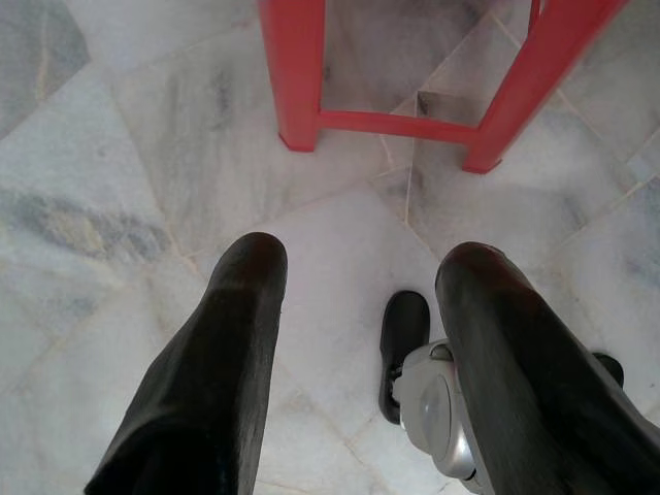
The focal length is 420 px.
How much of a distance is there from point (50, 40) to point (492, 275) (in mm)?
834

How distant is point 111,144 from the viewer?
2.166 feet

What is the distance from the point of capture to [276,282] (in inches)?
3.72

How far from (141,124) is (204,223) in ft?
0.62

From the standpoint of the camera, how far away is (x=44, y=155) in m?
0.67

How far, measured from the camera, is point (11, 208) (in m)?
0.66

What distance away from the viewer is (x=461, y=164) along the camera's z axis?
0.64m

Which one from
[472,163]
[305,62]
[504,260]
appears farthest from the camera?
[472,163]

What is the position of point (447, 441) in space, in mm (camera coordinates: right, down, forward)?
(74, 127, 273)

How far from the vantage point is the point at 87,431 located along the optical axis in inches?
25.38

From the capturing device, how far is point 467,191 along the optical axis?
0.64m

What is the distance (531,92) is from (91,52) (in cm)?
65.7

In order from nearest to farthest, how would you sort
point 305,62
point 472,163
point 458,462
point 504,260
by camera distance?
point 504,260, point 458,462, point 305,62, point 472,163

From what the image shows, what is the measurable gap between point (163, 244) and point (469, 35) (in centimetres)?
57.6

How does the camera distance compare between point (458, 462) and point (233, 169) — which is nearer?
point (458, 462)

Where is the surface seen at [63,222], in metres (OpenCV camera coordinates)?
(-0.425, -0.040, 0.659)

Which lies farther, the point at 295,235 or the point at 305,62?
the point at 295,235

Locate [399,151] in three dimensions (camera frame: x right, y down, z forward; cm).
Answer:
(10.1, -14.8, 64.3)

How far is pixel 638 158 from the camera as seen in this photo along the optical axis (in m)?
0.64

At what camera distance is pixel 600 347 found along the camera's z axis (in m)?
0.63

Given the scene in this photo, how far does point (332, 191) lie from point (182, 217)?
237 millimetres

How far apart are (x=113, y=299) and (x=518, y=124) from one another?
2.027ft

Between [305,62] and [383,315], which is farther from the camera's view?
[383,315]
